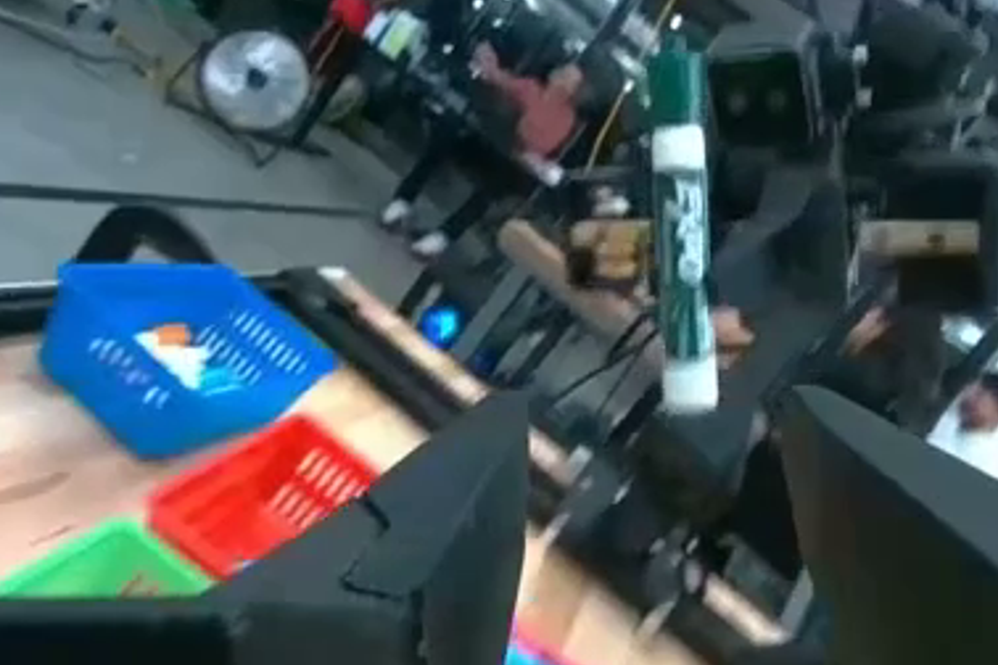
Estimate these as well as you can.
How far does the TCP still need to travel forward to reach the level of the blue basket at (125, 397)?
30.4 centimetres
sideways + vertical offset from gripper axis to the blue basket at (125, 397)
25.4 centimetres to the left and 15.4 centimetres down
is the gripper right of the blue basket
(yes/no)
Yes
